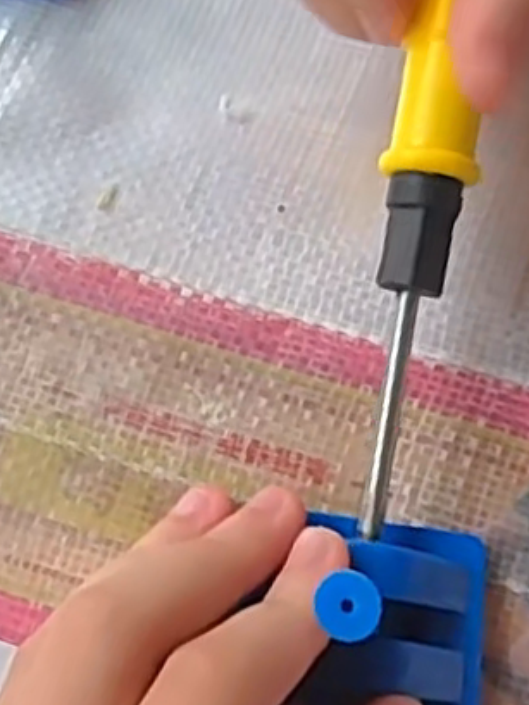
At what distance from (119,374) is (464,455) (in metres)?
0.068

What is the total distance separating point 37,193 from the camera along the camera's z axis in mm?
213

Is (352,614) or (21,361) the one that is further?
(21,361)

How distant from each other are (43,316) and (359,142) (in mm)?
77

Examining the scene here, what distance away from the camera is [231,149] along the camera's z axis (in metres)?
0.220

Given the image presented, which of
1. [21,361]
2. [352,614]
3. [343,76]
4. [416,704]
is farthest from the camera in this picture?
[343,76]

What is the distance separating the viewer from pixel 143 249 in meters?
0.212

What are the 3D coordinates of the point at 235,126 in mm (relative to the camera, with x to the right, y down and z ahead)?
(-6, -49, 221)

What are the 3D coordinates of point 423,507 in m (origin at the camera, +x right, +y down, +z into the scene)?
(0.030, 0.029, 0.205)

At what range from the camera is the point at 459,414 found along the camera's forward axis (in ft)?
0.685

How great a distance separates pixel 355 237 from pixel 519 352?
39mm

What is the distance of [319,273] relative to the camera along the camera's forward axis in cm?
21.5

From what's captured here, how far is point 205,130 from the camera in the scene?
8.71 inches

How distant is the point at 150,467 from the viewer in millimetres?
203

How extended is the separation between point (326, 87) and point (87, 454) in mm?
95

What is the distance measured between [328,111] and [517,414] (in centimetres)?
7.5

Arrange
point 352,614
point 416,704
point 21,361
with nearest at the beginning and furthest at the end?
point 352,614
point 416,704
point 21,361

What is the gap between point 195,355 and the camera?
0.208m

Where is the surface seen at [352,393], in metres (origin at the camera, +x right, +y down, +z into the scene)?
(0.017, 0.008, 0.209)

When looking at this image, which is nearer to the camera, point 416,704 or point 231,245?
point 416,704

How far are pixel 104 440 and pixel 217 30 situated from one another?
0.311ft

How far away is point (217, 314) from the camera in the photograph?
0.208 m

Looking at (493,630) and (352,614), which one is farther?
(493,630)
